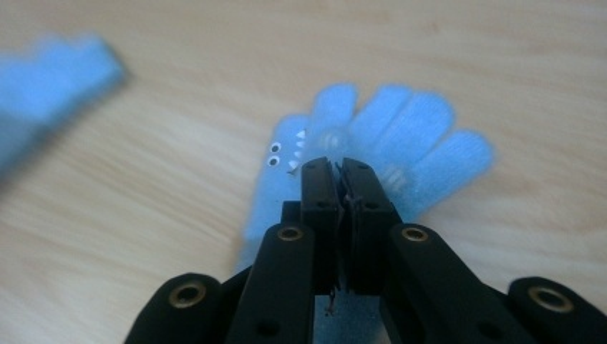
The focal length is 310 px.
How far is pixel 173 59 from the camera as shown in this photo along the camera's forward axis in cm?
20.6

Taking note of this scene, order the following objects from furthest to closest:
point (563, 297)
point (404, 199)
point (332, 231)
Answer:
point (404, 199) > point (332, 231) > point (563, 297)

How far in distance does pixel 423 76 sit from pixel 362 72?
0.118 ft

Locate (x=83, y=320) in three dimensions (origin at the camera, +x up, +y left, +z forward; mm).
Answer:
(-63, 93, 132)

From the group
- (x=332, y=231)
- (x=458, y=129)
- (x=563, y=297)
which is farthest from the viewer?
(x=458, y=129)

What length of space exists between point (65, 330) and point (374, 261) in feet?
0.45

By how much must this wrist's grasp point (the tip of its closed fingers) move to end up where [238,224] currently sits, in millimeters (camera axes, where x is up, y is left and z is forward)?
(-18, 39, 35)

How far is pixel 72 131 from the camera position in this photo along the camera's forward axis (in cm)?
18.1

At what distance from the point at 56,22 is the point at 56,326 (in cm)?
22.0

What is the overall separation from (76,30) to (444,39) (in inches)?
10.23

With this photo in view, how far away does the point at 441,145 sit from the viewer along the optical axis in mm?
160

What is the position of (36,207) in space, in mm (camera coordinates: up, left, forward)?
(-18, 137, 159)

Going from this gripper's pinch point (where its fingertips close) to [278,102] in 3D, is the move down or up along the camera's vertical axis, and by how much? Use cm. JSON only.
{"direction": "up", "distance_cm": 4.7}

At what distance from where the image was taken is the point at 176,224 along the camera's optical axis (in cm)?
15.0

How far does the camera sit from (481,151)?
0.16 m

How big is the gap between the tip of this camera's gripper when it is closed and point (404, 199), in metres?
0.05

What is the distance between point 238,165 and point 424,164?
95 mm

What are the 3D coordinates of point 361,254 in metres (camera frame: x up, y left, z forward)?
(-0.020, -0.014, 0.075)

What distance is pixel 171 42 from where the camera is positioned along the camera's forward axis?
0.704ft

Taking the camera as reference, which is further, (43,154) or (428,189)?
(43,154)

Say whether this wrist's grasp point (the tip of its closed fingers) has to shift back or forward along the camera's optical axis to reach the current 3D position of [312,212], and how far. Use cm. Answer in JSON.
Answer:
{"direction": "back", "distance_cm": 3.4}

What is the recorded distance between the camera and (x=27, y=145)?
164 millimetres

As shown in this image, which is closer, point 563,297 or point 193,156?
point 563,297

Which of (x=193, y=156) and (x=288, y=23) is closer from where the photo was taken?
(x=193, y=156)

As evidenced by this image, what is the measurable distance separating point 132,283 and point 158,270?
0.01 meters

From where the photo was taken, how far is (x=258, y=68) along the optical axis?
0.20m

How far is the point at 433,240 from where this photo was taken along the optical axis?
6.9 centimetres
